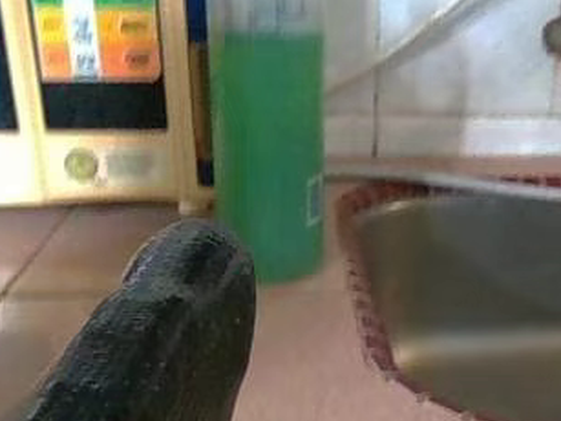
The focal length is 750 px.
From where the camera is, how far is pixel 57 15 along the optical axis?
1.463ft

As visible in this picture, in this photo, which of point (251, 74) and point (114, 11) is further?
point (114, 11)

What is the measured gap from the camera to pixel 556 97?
644 mm

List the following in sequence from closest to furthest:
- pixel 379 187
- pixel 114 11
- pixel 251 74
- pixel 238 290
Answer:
pixel 238 290 → pixel 251 74 → pixel 114 11 → pixel 379 187

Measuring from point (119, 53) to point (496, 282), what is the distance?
35.2 centimetres

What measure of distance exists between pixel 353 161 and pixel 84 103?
0.255 m

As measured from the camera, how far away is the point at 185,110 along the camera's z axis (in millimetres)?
463

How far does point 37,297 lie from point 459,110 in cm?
39.7

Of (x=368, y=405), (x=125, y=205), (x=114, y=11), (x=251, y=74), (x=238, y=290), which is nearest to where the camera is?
(x=238, y=290)

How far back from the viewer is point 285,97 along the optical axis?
1.262 ft

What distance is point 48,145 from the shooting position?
0.473 meters

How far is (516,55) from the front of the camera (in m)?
0.631

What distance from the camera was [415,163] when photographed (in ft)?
2.112

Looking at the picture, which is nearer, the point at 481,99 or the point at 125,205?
the point at 125,205

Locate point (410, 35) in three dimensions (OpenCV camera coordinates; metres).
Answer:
(0.111, -0.150, 0.621)

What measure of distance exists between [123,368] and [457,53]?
0.606 metres

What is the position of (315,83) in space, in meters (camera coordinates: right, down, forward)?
(0.019, -0.068, 0.394)

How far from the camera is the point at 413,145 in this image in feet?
2.164

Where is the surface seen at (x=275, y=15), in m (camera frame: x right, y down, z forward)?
(-0.002, -0.097, 0.371)

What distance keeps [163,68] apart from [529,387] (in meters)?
0.379

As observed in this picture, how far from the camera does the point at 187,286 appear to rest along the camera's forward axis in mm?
85

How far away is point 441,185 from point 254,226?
23.2cm
